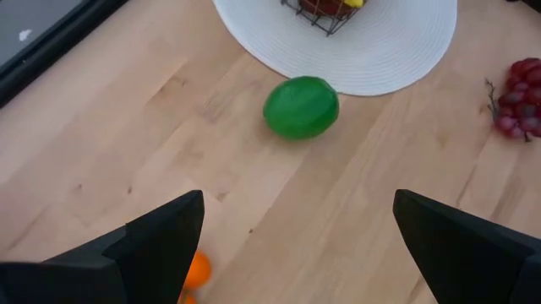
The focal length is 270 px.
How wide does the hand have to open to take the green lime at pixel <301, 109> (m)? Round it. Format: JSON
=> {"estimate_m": 0.08}
